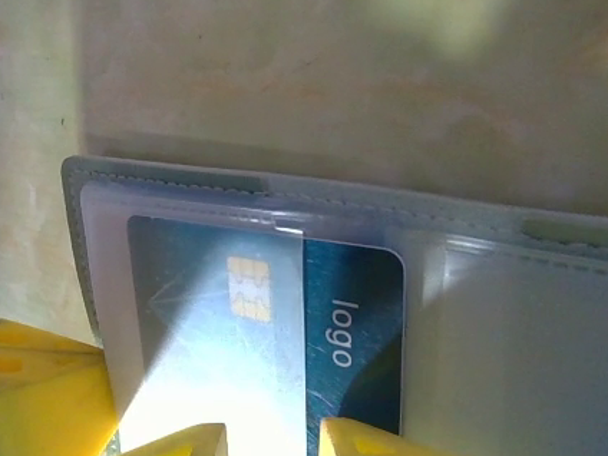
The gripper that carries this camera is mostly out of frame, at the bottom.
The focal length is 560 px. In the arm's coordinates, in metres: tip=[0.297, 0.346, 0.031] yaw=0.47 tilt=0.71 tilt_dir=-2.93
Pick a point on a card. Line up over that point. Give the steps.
Card: pixel (353, 314)
Spot straight below the gripper: (303, 424)
Error right in the image ≈ 0.010 m
Error up in the image ≈ 0.023 m
Image right, in the arm's axes = (cos(yaw), sin(yaw)) = (cos(0.47), sin(0.47)) = (0.892, 0.453)
Image up, in the arm's axes = (-sin(yaw), cos(yaw)) = (-0.453, 0.892)
Move = error right · image right + error up · image up = 0.010 · (0.892, 0.453) + 0.023 · (-0.453, 0.892) = (-0.001, 0.025) m
New position = tip + move = (0.297, 0.346) + (-0.001, 0.025) = (0.296, 0.371) m
Distance to move = √((-0.001)² + 0.025²) = 0.025 m
Lined up to begin with (within 0.02 m)? 0.025 ≥ 0.02, so no
